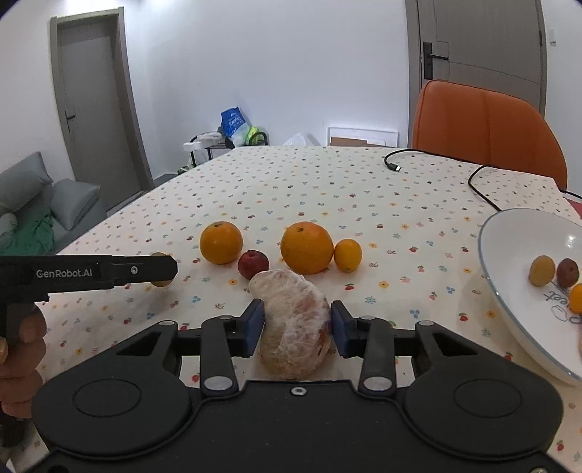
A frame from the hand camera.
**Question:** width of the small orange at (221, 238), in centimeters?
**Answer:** About 3.9 cm, judging by the image.

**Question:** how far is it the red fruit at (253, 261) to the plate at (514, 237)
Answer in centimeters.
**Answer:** ~23.7 cm

